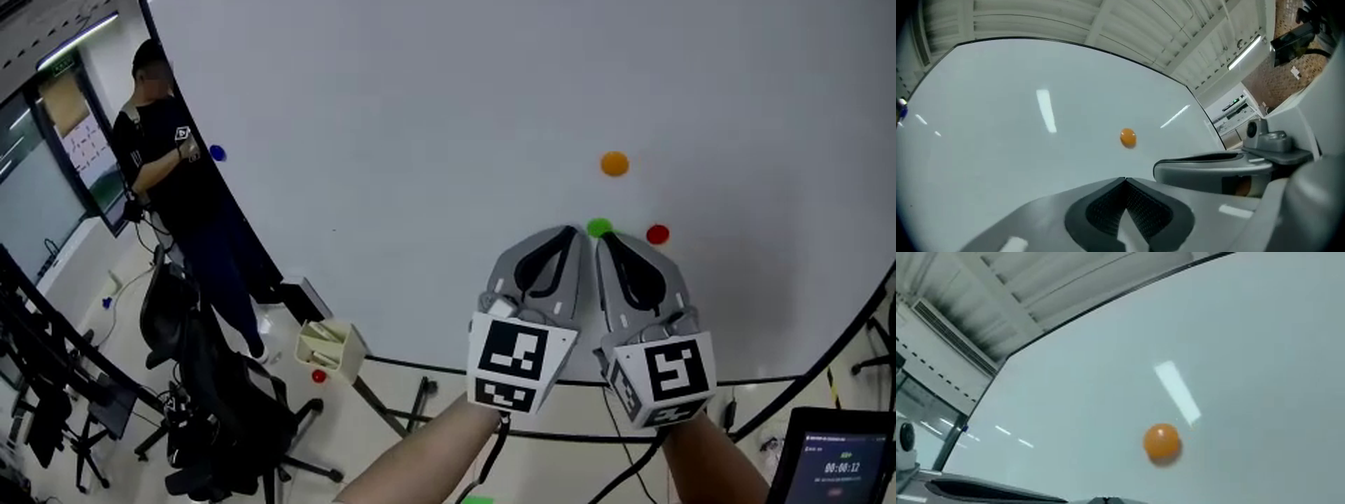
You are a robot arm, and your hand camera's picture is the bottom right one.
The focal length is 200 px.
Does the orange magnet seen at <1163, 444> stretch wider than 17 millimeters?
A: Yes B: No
A: Yes
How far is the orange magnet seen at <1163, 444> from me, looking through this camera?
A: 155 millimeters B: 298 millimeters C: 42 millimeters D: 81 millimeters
A: 155 millimeters
